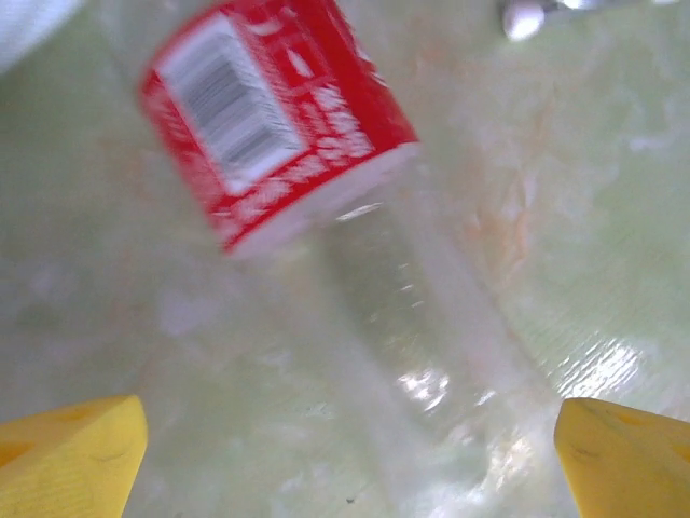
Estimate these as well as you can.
[request] For my depth test, please say which of the spot at pixel [321, 84] and the spot at pixel [520, 308] is the farther object.
[1] the spot at pixel [321, 84]
[2] the spot at pixel [520, 308]
[reply] 2
[request] I'd like to know the distance between the spot at pixel [321, 84] and the spot at pixel [305, 397].
[1] 18.4 centimeters
[2] 10.3 centimeters
[3] 32.9 centimeters
[4] 5.8 centimeters
[reply] 2
[request] Does the gap between the lens and the spot at pixel [305, 397] exceed 20 centimeters?
[1] No
[2] Yes
[reply] 1
[request] Is the separation between the spot at pixel [512, 310] and the camera under 30 centimeters?
[1] No
[2] Yes
[reply] 2
